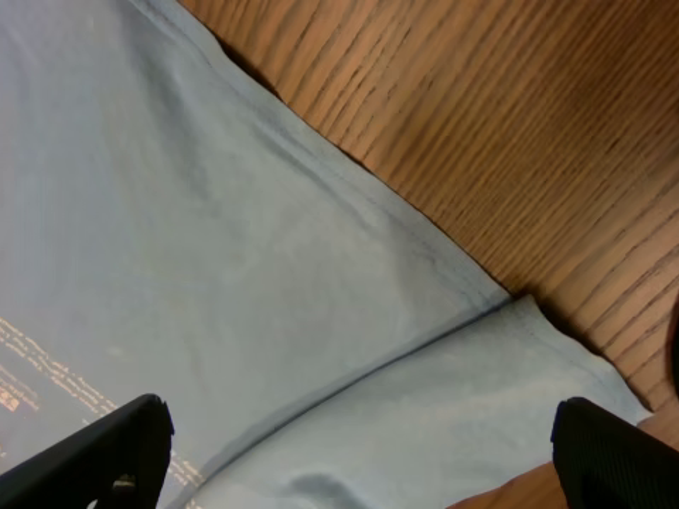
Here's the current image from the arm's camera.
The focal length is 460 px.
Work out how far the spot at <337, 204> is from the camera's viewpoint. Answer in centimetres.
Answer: Roughly 21.1 cm.
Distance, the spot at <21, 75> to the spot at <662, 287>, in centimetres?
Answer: Roughly 31.2 cm.
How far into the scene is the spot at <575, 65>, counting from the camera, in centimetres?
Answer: Roughly 16.2 cm from the viewpoint.
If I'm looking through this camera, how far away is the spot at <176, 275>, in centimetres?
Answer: Its depth is about 25.5 cm.
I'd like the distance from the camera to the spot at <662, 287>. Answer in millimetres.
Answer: Roughly 185 mm.
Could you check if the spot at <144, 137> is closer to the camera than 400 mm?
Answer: Yep
